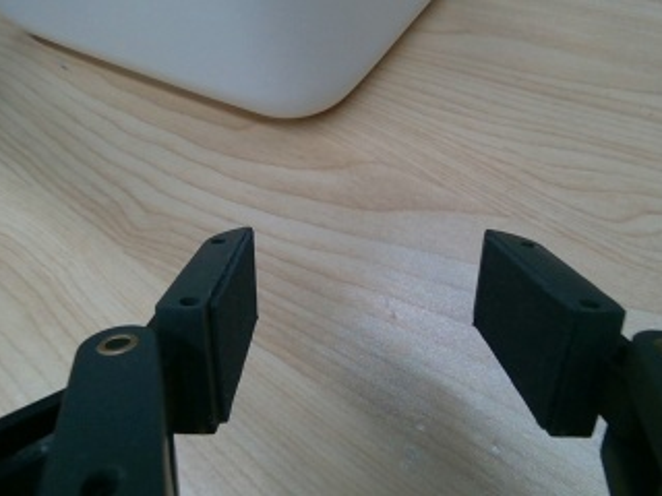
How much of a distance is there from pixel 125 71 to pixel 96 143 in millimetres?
53

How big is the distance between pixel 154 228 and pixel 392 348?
0.341 ft

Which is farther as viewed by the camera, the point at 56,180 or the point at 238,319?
the point at 56,180

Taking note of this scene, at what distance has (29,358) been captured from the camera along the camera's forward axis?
153 mm

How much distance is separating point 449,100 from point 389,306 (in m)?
0.101

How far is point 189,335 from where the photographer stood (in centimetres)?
7.1

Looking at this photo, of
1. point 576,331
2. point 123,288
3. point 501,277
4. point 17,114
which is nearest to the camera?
point 576,331

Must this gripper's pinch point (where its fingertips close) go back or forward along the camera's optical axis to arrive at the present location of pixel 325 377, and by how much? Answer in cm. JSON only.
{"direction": "forward", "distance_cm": 2.3}

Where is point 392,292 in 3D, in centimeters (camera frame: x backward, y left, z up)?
(-14.7, -2.0, -1.5)

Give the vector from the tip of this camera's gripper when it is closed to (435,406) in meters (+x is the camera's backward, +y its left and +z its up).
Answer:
(-0.014, -0.021, -0.038)

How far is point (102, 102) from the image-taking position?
227mm

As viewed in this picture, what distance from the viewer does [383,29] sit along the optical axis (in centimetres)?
18.5

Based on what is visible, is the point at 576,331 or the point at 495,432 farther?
the point at 495,432

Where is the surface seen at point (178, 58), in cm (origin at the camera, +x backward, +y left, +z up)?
(-18.6, 6.3, 7.8)

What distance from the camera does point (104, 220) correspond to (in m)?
0.183

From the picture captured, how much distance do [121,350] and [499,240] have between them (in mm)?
75

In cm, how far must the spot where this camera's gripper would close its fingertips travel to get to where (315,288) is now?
4.3

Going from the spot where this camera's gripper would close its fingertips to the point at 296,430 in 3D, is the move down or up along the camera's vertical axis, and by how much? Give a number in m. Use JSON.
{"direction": "down", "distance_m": 0.046}

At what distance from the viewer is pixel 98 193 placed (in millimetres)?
192

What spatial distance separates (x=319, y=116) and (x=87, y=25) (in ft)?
0.381

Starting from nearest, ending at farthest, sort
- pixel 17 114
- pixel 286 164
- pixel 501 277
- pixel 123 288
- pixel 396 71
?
pixel 501 277
pixel 123 288
pixel 286 164
pixel 396 71
pixel 17 114

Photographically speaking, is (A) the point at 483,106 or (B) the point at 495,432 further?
(A) the point at 483,106

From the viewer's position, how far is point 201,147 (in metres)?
0.198

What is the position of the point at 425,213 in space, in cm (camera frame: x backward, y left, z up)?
(-16.3, -3.4, 1.2)

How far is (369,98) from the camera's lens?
0.660 ft

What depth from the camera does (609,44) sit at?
200mm

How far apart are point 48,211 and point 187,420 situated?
0.156 metres
